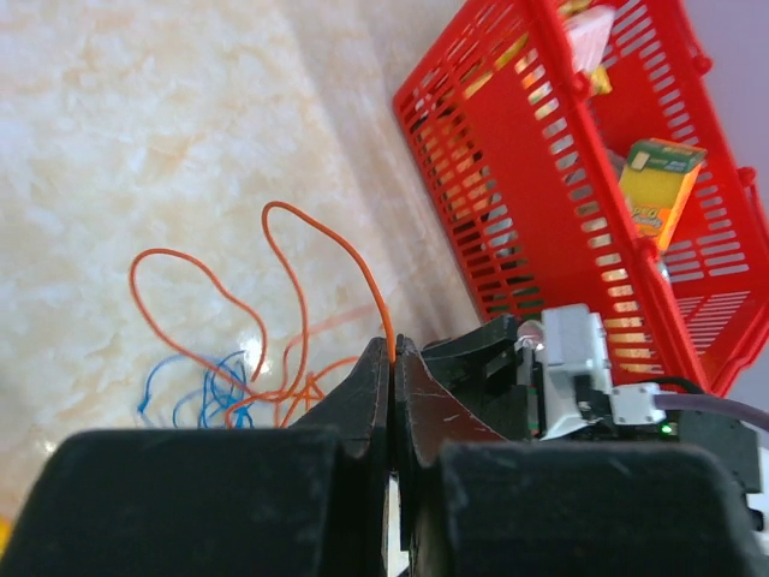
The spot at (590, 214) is 203 mm above the tabletop.
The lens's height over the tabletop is 421 mm.
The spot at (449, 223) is 20 mm above the tabletop.
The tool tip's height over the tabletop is 298 mm.
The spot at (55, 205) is 0 mm above the tabletop.
